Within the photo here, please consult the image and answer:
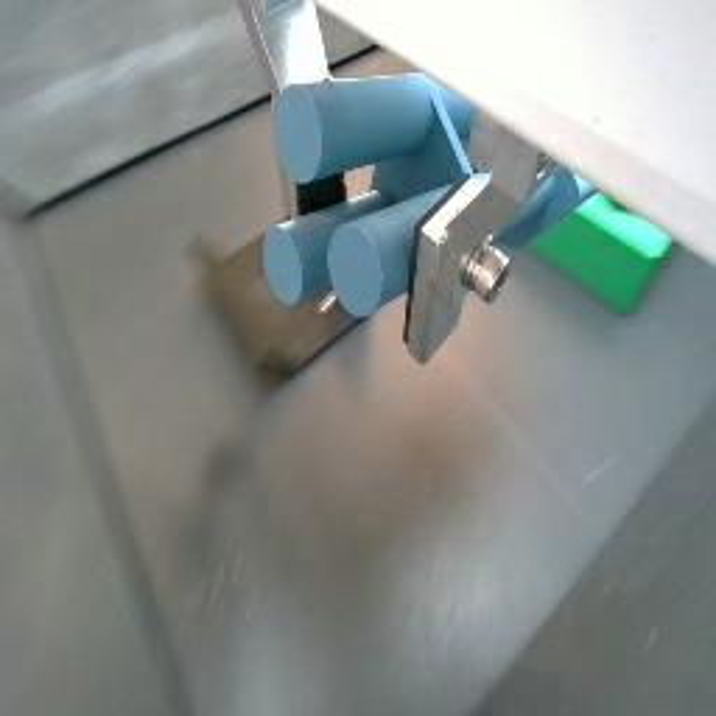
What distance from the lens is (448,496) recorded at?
0.959ft

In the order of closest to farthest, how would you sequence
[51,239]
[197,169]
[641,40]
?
[641,40] < [51,239] < [197,169]

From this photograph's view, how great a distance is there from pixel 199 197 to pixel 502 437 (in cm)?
34.1

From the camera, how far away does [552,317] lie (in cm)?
36.5

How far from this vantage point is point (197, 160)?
0.480m

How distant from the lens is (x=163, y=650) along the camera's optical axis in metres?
0.252

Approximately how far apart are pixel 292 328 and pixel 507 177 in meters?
0.273

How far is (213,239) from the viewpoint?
0.418 meters

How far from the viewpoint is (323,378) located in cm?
34.0

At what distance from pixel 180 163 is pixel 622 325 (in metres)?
0.451

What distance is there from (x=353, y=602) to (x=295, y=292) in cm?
17.8

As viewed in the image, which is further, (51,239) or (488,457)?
(51,239)

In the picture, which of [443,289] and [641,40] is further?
[443,289]

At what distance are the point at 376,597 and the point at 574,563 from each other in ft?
0.410

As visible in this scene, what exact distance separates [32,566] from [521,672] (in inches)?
10.47

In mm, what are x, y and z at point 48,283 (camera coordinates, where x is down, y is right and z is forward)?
(-51, -275, 395)

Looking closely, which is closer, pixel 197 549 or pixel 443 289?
pixel 443 289

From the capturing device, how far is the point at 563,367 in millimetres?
340

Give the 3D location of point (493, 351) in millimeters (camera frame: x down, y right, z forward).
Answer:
(-4, 115, 349)

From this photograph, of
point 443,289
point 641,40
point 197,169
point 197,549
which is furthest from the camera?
point 197,169

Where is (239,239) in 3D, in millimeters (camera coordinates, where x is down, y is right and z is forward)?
(-85, -106, 417)

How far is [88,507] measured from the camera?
275 millimetres

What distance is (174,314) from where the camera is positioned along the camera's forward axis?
1.226 ft
